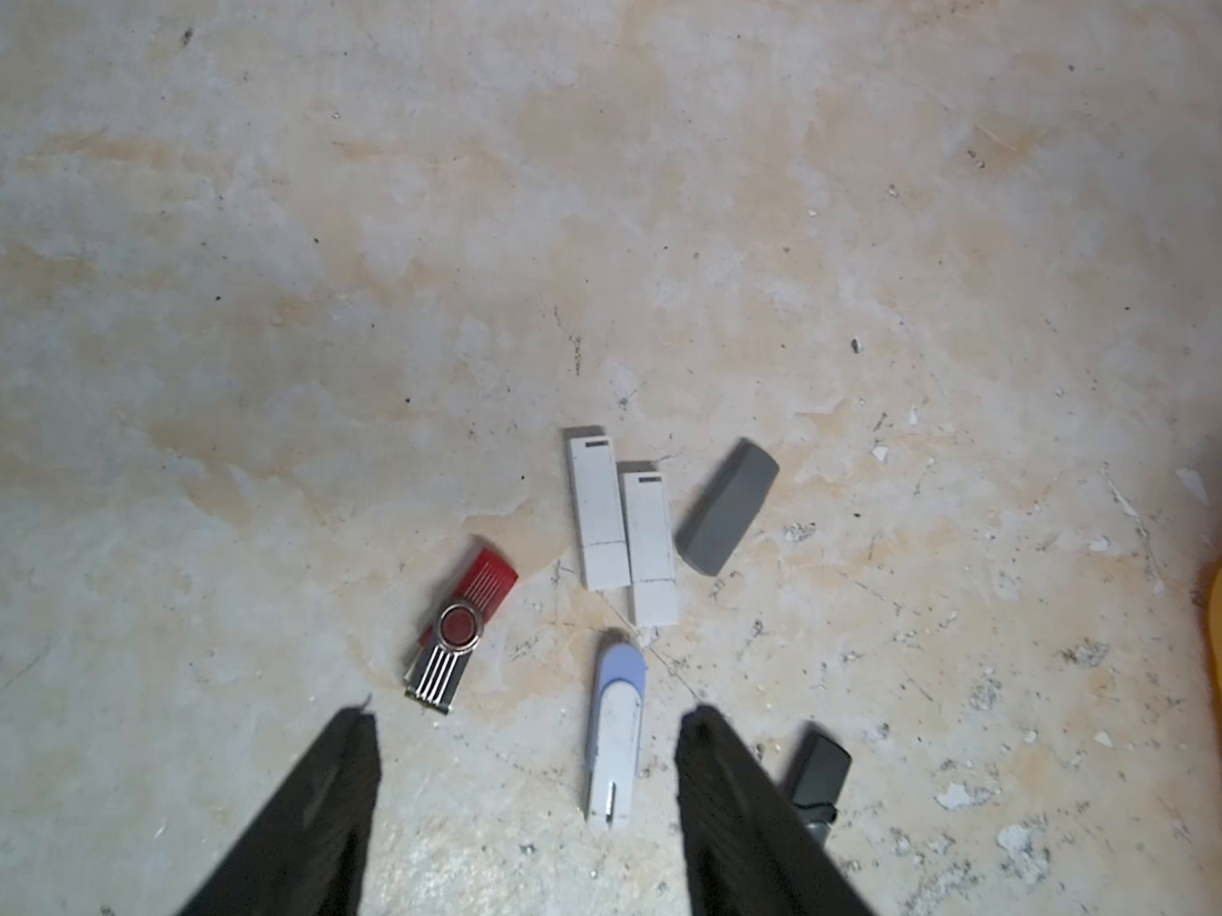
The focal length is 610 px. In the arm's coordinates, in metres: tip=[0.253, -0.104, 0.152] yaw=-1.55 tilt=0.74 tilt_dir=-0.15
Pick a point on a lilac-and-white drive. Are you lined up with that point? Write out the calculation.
Lilac-and-white drive: at (615, 740)
Going straight down, the gripper lands at: (487, 638)
Gap right in the image: about 0.047 m
Gap up in the image: about -0.033 m
Image right, in the arm's axes = (cos(yaw), sin(yaw)) = (cos(-1.55), sin(-1.55)) = (0.021, -1.000)
Image up, in the arm's axes = (-sin(yaw), cos(yaw)) = (1.000, 0.021)
Move = gap right * image right + gap up * image up = 0.047 * (0.021, -1.000) + (-0.033) * (1.000, 0.021) = (-0.032, -0.048) m
Target = tip + move = (0.253, -0.104) + (-0.032, -0.048) = (0.221, -0.152) m
Length of the move = sqrt((-0.032)^2 + (-0.048)^2) = 0.058 m
Lined up (within 0.02 m)? 0.058 >= 0.02, so no
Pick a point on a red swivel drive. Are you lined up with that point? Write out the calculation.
Red swivel drive: at (461, 626)
Going straight down, the gripper lands at: (487, 638)
Gap right in the image: about -0.009 m
Gap up in the image: about 0.004 m
Image right, in the arm's axes = (cos(yaw), sin(yaw)) = (cos(-1.55), sin(-1.55)) = (0.021, -1.000)
Image up, in the arm's axes = (-sin(yaw), cos(yaw)) = (1.000, 0.021)
Move = gap right * image right + gap up * image up = -0.009 * (0.021, -1.000) + 0.004 * (1.000, 0.021) = (0.004, 0.009) m
Target = tip + move = (0.253, -0.104) + (0.004, 0.009) = (0.257, -0.095) m
Length of the move = sqrt(0.004^2 + 0.009^2) = 0.010 m
Lined up (within 0.02 m)? 0.010 < 0.02, so yes
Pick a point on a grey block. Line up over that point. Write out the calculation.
Grey block: at (729, 508)
Going straight down, the gripper lands at: (487, 638)
Gap right in the image: about 0.097 m
Gap up in the image: about 0.044 m
Image right, in the arm's axes = (cos(yaw), sin(yaw)) = (cos(-1.55), sin(-1.55)) = (0.021, -1.000)
Image up, in the arm's axes = (-sin(yaw), cos(yaw)) = (1.000, 0.021)
Move = gap right * image right + gap up * image up = 0.097 * (0.021, -1.000) + 0.044 * (1.000, 0.021) = (0.046, -0.096) m
Target = tip + move = (0.253, -0.104) + (0.046, -0.096) = (0.299, -0.200) m
Length of the move = sqrt(0.046^2 + (-0.096)^2) = 0.106 m
Lined up before moving (within 0.02 m)? 0.106 >= 0.02, so no
